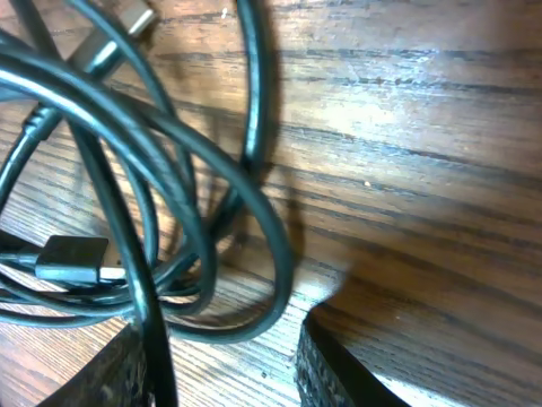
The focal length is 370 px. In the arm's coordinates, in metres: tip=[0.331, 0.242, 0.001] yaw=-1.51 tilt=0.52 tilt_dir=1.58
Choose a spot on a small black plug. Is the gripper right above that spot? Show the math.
Small black plug: pixel (73, 260)
Spot straight below the gripper: (246, 320)
Error right in the picture ≈ -0.050 m
Error up in the picture ≈ 0.011 m
Picture right, in the arm's axes = (cos(yaw), sin(yaw)) = (cos(-1.51), sin(-1.51)) = (0.061, -0.998)
Picture up, in the arm's axes = (-sin(yaw), cos(yaw)) = (0.998, 0.061)
Move = error right · picture right + error up · picture up = -0.050 · (0.061, -0.998) + 0.011 · (0.998, 0.061) = (0.008, 0.051) m
Target = tip + move = (0.331, 0.242) + (0.008, 0.051) = (0.339, 0.293) m
Length of the move = √(0.008² + 0.051²) = 0.052 m
Lined up (within 0.02 m)? 0.052 ≥ 0.02, so no
